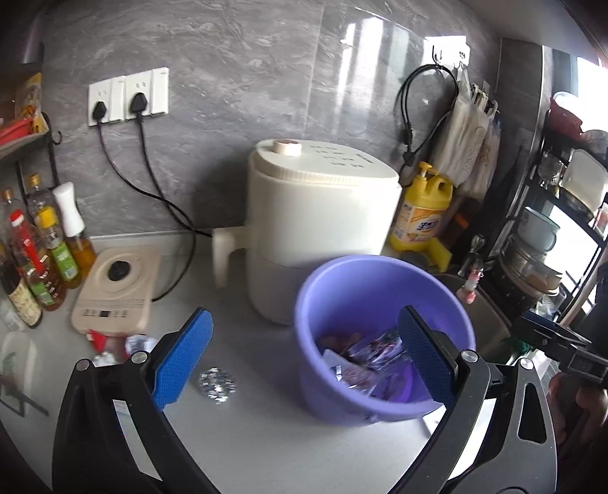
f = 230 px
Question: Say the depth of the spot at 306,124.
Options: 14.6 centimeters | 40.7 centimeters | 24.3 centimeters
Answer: 40.7 centimeters

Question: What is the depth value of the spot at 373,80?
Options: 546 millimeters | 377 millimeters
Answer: 377 millimeters

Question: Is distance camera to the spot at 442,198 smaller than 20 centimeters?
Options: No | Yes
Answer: No

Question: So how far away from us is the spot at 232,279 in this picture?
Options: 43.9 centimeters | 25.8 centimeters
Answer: 43.9 centimeters

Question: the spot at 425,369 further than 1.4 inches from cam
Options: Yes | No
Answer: Yes

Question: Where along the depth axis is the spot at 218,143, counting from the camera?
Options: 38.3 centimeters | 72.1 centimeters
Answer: 38.3 centimeters

